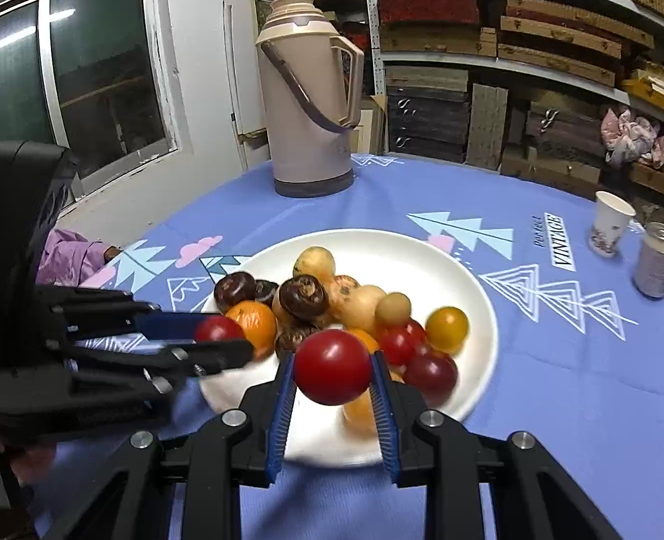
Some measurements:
Please give distance of the spot at pixel (x=509, y=154) from the spot at pixel (x=114, y=215). [inches]
That's roughly 70.3 in.
Give an estimate of the distance between the spot at pixel (x=401, y=227) and the spot at pixel (x=526, y=227). [inches]
I'd say 8.1 in.
From where this photo was taken, how far away is the spot at pixel (x=509, y=154)? [inches]
Roughly 46.5 in.
Is the spot at pixel (x=114, y=215) more in the foreground than the spot at pixel (x=484, y=467)?
no
